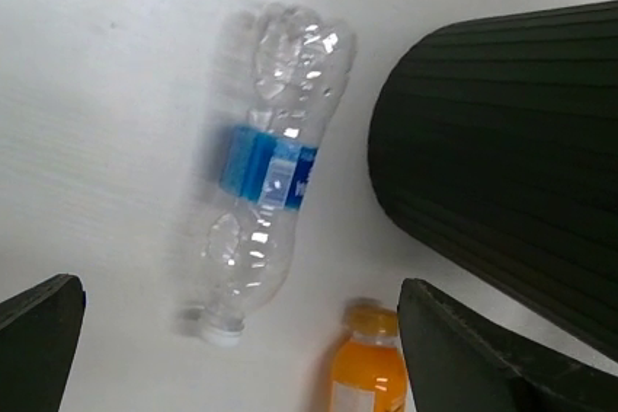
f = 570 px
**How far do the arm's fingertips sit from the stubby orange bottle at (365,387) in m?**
0.329 m.

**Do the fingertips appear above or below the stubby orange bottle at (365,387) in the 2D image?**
Above.

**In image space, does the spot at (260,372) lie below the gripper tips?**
Yes.

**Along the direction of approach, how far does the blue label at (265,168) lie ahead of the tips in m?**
0.168 m.

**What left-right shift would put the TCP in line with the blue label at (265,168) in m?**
0.009 m right.

